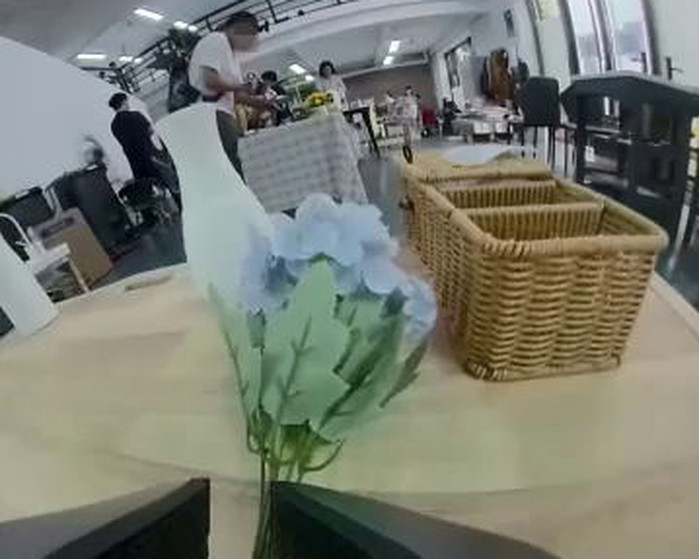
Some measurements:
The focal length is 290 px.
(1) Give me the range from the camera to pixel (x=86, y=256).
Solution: 195.3cm
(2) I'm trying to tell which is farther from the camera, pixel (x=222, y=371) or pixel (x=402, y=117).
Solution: Pixel (x=402, y=117)
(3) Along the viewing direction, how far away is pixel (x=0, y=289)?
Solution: 29.1cm
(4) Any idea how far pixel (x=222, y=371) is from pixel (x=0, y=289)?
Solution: 51.1cm
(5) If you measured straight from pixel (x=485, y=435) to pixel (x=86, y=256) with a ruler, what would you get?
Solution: 298.5cm
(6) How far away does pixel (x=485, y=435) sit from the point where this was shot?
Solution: 16.8cm
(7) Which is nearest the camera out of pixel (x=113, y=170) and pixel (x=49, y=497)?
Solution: Pixel (x=49, y=497)
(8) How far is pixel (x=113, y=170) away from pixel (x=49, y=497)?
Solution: 445.2cm
